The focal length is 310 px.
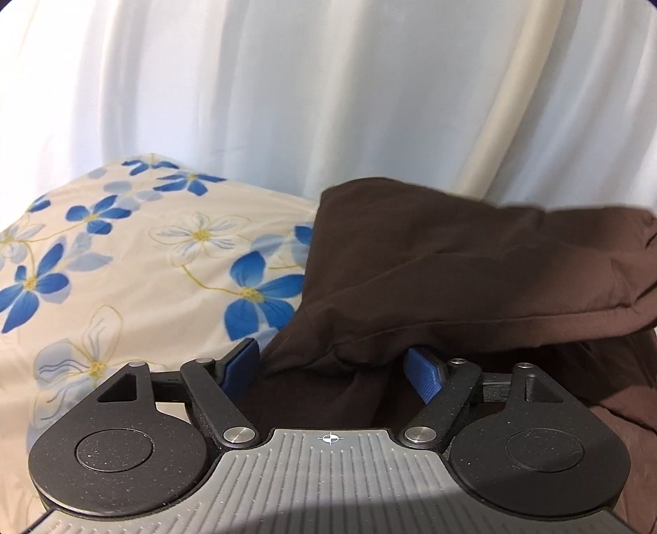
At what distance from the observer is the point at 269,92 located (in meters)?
0.38

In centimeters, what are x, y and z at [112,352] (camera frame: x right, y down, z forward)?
(-15.5, 5.7, 17.4)

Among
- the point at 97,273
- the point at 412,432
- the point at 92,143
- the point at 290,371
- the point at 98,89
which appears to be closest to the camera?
the point at 412,432

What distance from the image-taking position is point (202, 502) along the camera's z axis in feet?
0.13

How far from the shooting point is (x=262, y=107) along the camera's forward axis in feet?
1.31

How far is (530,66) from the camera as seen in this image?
0.27 metres

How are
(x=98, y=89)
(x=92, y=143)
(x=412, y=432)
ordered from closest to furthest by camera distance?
(x=412, y=432) < (x=98, y=89) < (x=92, y=143)

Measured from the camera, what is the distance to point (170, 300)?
230 millimetres

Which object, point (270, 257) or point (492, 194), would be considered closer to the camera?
point (270, 257)

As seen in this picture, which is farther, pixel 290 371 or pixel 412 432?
pixel 290 371

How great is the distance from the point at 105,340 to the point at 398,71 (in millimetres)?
432

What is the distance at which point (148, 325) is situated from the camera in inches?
8.12

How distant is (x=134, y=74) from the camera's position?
1.178 ft

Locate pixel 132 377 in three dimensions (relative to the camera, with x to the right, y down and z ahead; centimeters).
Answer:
(-6.4, 3.4, 8.0)

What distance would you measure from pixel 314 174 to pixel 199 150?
0.664 ft

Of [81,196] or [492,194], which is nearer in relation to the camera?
[81,196]

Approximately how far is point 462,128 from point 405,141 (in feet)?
0.28

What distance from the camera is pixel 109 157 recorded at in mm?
427

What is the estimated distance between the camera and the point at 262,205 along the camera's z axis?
381mm

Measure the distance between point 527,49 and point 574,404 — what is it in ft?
1.40

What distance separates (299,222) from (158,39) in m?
0.39

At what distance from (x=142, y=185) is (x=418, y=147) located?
396 millimetres

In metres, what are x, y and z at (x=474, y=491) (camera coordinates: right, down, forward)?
(0.027, 0.041, 0.041)
